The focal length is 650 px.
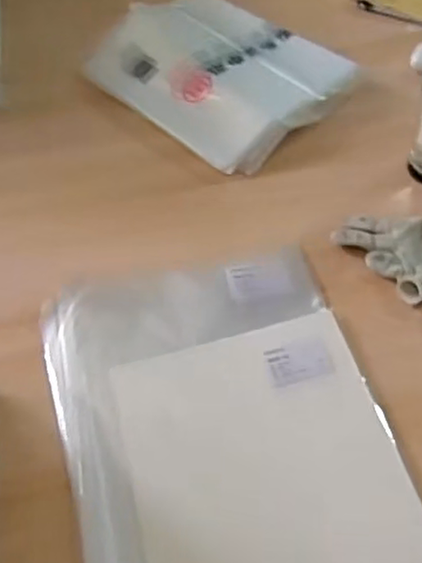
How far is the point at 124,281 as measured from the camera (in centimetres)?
64.1

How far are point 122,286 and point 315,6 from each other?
53.6cm

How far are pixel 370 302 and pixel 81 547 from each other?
12.81 inches

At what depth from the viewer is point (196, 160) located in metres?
0.747

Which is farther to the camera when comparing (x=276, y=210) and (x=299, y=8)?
(x=299, y=8)

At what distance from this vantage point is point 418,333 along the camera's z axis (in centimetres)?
58.7

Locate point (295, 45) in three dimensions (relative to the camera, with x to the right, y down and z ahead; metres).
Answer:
(0.107, -0.300, 0.819)

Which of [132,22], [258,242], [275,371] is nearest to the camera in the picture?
[275,371]

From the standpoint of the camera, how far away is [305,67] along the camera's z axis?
2.570 ft

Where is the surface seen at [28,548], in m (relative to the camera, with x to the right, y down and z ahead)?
(-0.136, 0.199, 0.497)

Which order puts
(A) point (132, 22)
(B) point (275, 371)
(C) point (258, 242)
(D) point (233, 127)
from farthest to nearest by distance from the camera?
(A) point (132, 22) > (D) point (233, 127) > (C) point (258, 242) > (B) point (275, 371)

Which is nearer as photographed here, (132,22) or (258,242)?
(258,242)

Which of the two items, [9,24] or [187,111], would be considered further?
[9,24]

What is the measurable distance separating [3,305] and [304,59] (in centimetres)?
46.0

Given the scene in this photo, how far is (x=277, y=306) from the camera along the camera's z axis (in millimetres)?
615

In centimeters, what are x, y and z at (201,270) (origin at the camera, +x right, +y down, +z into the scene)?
(-0.9, -1.1, 64.6)

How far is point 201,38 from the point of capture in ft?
2.736

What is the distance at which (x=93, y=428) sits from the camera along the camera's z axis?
0.553 m

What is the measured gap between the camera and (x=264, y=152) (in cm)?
73.0

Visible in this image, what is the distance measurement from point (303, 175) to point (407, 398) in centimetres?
27.8

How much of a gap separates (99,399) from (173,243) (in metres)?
0.185

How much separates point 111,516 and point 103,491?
23 millimetres

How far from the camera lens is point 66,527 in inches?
19.78
